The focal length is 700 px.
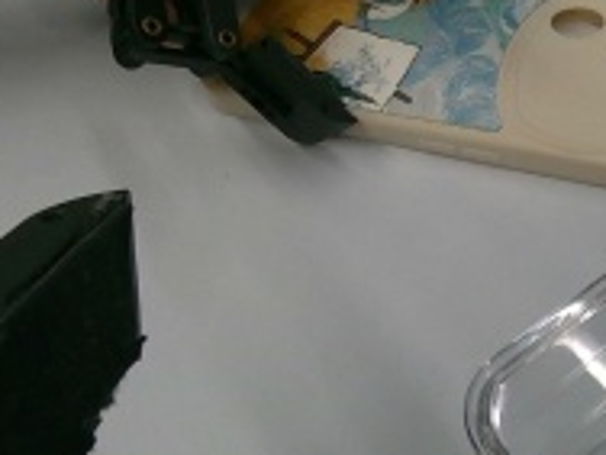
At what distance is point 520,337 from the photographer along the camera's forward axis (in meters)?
0.176

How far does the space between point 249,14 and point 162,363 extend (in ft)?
0.455

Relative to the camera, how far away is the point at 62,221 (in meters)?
0.077

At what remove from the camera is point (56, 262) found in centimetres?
7.0

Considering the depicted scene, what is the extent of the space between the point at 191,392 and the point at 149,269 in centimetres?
4.6

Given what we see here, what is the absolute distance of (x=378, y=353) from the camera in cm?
18.9

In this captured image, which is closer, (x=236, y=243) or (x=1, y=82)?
(x=236, y=243)

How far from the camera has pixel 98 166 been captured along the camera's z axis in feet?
0.855

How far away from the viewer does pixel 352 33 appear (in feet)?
0.816

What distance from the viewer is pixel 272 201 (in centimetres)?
22.9

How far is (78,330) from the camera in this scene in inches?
2.89

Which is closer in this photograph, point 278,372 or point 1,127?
point 278,372

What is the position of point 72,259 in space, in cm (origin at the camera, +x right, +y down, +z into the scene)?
(-2.2, 0.3, 7.2)

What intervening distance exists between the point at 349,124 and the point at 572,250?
3.06 inches

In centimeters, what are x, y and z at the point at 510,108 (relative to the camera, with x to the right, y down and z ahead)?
(6.5, -3.7, 21.2)

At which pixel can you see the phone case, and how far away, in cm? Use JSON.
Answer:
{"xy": [565, 85], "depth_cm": 21.5}

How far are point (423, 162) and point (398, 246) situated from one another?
3.2 cm

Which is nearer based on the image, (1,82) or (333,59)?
(333,59)
